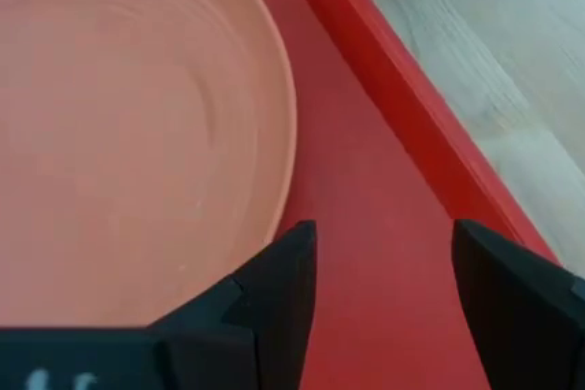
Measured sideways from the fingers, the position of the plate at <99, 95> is 12.3 cm to the left.
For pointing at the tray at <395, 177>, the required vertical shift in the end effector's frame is down.
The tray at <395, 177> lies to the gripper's right.
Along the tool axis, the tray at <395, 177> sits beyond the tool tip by 9.2 cm.
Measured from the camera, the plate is 20.7 cm away.
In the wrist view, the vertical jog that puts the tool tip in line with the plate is 1.2 cm up.
